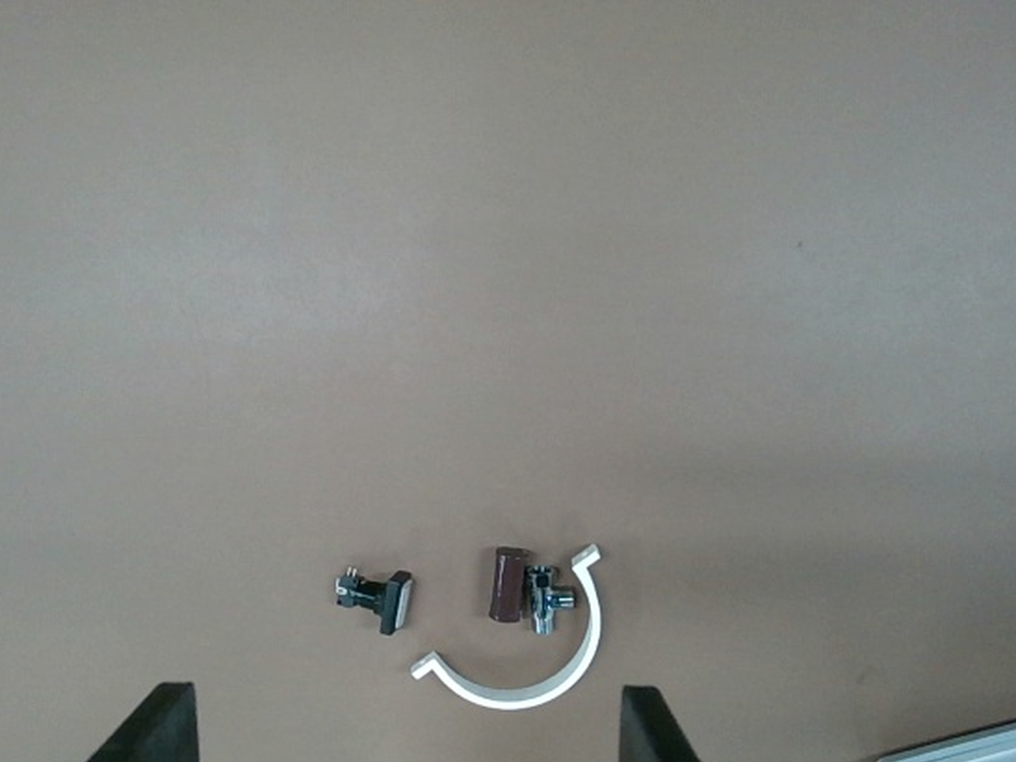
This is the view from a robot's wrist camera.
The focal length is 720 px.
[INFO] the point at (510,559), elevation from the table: 1.7 centimetres
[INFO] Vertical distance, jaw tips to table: 47.5 centimetres
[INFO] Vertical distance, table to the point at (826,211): 0.0 centimetres
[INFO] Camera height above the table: 62.8 centimetres
